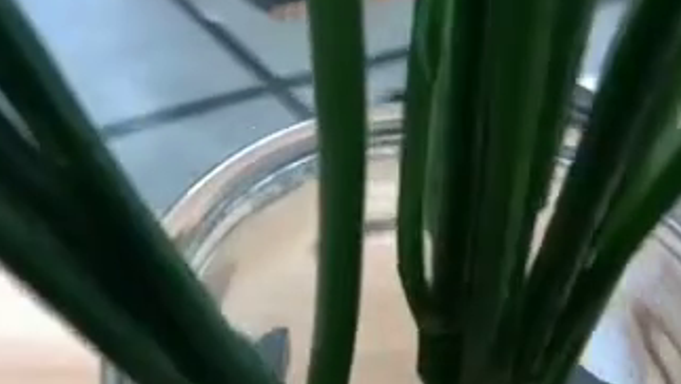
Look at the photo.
Please estimate how far the point at (298, 58) lies from the point at (43, 376). Measure in m. Number only.
2.46
the depth at the point at (43, 376) in m? Number only.
0.29
For this image, determine the depth of the point at (199, 49). Measure in m. Number only.
2.62
Compare the depth of the point at (1, 283) and the point at (298, 58). Which is farther?
point at (298, 58)
From this vantage point, how far off is the point at (178, 140) in m? Number only.
2.17
